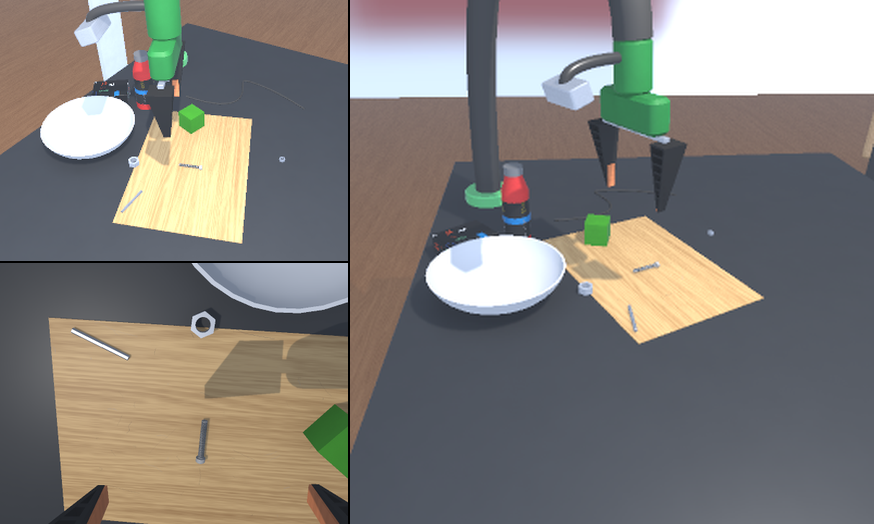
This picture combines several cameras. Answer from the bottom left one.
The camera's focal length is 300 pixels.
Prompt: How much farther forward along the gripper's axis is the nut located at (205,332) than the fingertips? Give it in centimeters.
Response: 11.5 cm.

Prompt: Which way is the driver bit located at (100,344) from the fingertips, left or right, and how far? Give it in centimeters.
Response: 8.8 cm left.

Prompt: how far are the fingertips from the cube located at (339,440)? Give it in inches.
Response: 5.6 in.

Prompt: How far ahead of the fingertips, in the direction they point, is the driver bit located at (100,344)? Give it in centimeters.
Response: 12.4 cm.

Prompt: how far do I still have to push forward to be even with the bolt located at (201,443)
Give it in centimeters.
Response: 12.2 cm.

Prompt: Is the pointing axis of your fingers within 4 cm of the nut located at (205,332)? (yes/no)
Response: No.

